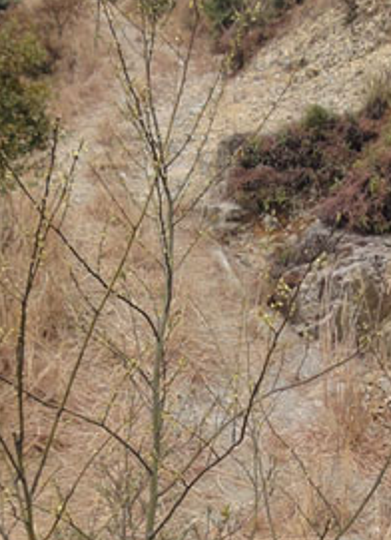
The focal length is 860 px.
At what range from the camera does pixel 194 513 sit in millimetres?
2898

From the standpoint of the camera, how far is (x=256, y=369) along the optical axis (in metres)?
3.83

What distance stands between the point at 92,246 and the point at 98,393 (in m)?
1.77

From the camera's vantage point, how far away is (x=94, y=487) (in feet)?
9.53

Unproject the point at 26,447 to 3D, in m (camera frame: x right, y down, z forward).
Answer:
(-0.63, 0.66, 3.16)

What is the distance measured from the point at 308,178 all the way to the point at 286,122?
38.3 inches

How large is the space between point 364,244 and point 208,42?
20.8 ft

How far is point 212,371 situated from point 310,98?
4011mm

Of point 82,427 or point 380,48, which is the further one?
point 380,48

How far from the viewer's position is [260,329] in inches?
164

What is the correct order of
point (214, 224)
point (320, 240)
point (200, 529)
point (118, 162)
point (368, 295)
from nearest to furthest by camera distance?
point (200, 529), point (368, 295), point (320, 240), point (214, 224), point (118, 162)

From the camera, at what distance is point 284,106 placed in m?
7.50

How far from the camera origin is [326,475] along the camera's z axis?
2.87 m

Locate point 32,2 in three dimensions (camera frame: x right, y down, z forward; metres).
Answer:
(-2.26, -3.62, 12.70)

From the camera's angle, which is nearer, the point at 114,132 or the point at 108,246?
the point at 108,246

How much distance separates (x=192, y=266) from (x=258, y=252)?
52cm

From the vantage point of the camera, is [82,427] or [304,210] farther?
[304,210]

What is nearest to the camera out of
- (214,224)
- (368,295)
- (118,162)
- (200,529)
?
(200,529)

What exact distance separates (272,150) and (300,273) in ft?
5.81

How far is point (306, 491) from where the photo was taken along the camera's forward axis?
2.72 m

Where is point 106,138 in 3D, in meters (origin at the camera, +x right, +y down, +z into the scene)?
(-0.76, -1.10, 7.66)

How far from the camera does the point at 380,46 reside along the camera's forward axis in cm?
809

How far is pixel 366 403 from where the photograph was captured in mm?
3590
